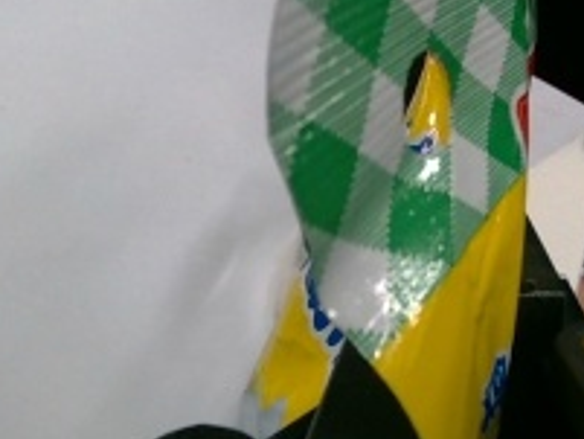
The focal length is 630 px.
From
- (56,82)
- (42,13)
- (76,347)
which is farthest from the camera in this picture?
(42,13)

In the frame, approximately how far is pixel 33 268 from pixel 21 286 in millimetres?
11

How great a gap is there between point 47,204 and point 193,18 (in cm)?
19.9

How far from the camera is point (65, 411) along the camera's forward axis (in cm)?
29.9

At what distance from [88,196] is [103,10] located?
0.168 m

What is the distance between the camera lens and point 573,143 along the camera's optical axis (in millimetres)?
516

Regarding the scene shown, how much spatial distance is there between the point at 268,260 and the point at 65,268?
0.105 m

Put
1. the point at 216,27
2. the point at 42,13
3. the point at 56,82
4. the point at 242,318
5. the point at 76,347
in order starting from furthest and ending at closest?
the point at 216,27
the point at 42,13
the point at 56,82
the point at 242,318
the point at 76,347

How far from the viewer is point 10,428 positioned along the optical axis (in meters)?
0.291

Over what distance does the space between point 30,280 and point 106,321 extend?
4.2cm

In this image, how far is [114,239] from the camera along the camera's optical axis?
36.0 centimetres

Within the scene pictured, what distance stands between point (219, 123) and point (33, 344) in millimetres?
184

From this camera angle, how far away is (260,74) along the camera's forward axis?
473mm

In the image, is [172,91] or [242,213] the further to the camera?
[172,91]

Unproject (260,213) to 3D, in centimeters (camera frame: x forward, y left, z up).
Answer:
(39.4, 1.8, 0.3)

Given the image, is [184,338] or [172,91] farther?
[172,91]

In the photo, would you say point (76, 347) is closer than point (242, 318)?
Yes

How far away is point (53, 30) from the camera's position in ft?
1.474

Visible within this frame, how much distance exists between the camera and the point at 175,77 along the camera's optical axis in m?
0.451

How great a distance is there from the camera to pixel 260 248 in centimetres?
37.8

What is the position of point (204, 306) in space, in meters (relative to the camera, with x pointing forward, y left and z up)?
(0.346, 0.045, -0.046)

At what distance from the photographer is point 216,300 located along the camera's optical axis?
0.350m

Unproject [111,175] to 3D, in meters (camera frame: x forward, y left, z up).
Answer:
(0.387, 0.101, 0.025)
